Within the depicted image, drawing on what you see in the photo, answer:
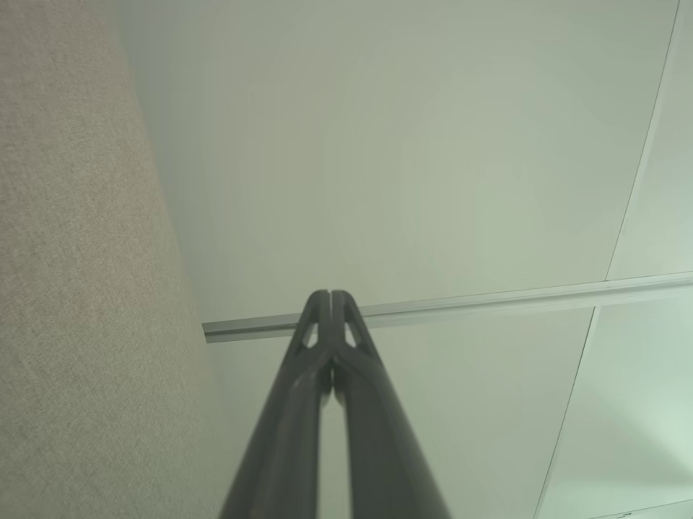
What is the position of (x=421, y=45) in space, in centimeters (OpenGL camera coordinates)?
(13.6, 38.8, -65.3)

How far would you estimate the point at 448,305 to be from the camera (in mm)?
878

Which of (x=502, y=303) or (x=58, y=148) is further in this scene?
(x=502, y=303)

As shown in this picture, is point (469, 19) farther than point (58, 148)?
Yes

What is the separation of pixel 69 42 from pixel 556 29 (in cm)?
77.6

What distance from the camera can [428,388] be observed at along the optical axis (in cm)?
96.9

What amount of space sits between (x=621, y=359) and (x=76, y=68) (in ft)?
4.380

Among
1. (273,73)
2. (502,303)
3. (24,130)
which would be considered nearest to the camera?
(24,130)

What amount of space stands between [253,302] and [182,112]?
0.412 metres

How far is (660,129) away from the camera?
768 millimetres

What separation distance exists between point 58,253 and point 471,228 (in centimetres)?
75.5

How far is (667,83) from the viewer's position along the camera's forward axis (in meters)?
0.732

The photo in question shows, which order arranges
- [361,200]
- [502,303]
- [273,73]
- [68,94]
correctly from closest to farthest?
[68,94], [273,73], [361,200], [502,303]

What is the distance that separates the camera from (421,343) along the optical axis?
0.910 metres

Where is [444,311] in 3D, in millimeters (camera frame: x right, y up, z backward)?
(243, -129, -882)

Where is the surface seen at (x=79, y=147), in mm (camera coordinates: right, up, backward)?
(-192, 81, -246)

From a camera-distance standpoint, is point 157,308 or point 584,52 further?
point 584,52

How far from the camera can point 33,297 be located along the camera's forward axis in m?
0.183

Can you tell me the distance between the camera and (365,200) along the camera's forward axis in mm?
750

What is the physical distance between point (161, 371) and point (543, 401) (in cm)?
110.1

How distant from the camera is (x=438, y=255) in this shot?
0.821 meters

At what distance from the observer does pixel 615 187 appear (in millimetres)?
808

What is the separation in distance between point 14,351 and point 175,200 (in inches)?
22.76
